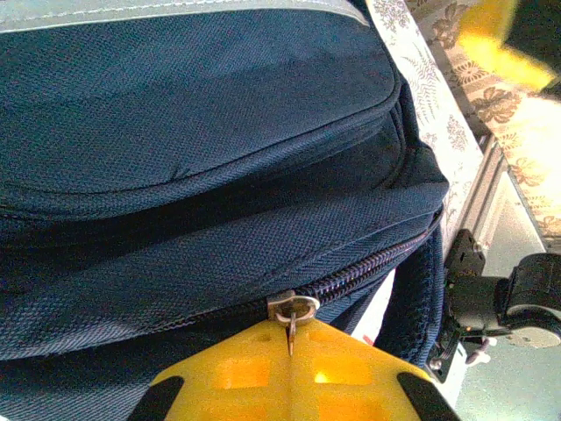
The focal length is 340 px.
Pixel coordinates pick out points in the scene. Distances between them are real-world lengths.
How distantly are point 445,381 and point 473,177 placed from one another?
296mm

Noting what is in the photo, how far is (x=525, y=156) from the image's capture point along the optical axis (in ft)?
1.887

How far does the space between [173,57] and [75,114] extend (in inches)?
1.27

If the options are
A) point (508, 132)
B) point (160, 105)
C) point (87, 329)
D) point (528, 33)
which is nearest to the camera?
point (87, 329)

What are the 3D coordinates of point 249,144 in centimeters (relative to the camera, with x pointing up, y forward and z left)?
(2.0, 10.2, 1.0)

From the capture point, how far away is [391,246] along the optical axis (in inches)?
4.58

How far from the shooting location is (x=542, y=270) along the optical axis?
335mm

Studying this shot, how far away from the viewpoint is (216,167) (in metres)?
0.096

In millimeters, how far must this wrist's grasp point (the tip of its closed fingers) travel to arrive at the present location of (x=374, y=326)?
277

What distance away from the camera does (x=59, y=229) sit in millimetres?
85

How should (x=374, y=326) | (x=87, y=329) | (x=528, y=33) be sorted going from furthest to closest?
1. (x=374, y=326)
2. (x=528, y=33)
3. (x=87, y=329)

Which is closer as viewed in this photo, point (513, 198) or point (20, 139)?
point (20, 139)

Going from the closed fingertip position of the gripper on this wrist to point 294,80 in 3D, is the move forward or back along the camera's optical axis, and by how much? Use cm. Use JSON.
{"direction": "forward", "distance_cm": 2.7}

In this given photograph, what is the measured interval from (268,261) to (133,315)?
33 mm

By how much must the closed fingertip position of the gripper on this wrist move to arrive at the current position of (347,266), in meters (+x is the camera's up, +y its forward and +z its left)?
(0.018, 0.010, -0.018)

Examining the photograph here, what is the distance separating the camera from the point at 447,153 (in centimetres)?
48.0

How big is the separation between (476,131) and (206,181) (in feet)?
2.044

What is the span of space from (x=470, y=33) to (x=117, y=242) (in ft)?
0.710

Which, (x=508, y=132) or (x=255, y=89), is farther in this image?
(x=508, y=132)

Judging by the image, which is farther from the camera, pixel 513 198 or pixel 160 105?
pixel 513 198

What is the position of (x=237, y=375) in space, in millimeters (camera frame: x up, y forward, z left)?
(-35, 72, 10)

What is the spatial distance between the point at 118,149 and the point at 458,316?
0.427 meters

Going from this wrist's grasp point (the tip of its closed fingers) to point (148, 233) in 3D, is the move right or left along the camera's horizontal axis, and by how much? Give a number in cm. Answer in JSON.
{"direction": "left", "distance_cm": 3.9}

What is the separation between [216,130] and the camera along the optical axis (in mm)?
100

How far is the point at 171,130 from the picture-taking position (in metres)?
0.095

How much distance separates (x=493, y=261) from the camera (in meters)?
0.530

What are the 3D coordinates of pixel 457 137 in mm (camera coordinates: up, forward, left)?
(109, 501, -256)
